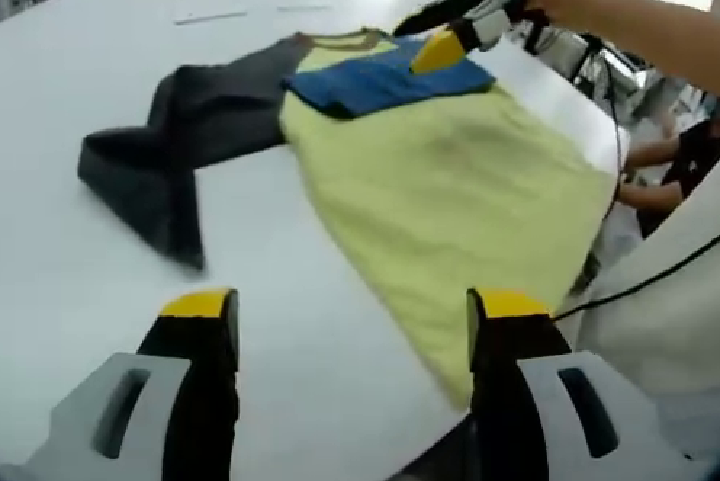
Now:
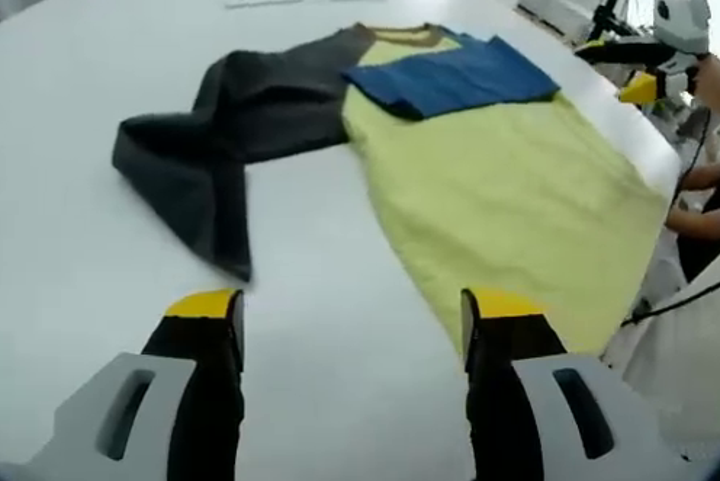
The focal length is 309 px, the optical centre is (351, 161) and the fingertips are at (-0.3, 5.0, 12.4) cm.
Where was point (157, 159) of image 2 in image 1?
[118, 168]
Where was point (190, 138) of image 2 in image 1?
[146, 148]
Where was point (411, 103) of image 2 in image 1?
[344, 104]
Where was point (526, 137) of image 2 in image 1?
[461, 127]
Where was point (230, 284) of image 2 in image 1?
[185, 274]
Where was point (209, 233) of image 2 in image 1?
[166, 231]
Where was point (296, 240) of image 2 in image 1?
[243, 233]
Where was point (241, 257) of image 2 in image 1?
[194, 249]
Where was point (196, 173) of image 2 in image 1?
[152, 179]
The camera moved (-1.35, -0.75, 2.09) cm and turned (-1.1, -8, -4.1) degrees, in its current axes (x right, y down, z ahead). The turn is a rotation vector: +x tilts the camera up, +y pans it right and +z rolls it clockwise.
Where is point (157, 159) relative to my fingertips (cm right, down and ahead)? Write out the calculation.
Match in image 1: (118, 168)
Lens distortion: too large to triangulate
Estimated depth ≈ 17.2 cm
Right of the camera ≈ -12.6 cm
Down from the camera ≈ -0.2 cm
Offset = (right, down, depth) - fingertips = (-12.6, -0.2, 17.2) - (-0.3, 5.0, 12.4) = (-12.3, -5.2, 4.8) cm
Would the fingertips close on that exact spot? no
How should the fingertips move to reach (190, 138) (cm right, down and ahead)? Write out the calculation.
Match in image 1: (146, 148)
Lens distortion: too large to triangulate
Estimated depth ≈ 18.4 cm
Right of the camera ≈ -10.6 cm
Down from the camera ≈ -1.5 cm
Offset = (right, down, depth) - fingertips = (-10.6, -1.5, 18.4) - (-0.3, 5.0, 12.4) = (-10.3, -6.5, 6.0) cm
Would the fingertips close on that exact spot? no
